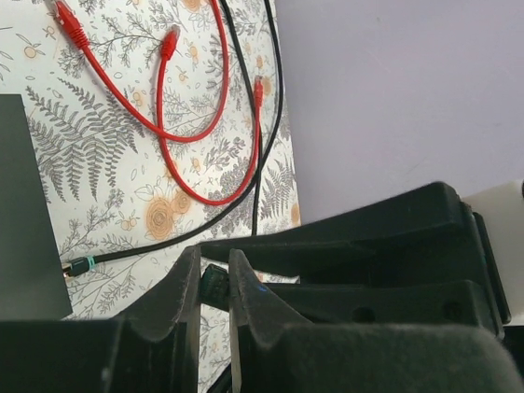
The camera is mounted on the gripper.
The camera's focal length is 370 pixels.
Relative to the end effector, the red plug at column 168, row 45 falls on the left.
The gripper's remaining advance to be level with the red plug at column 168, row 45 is 29 cm.
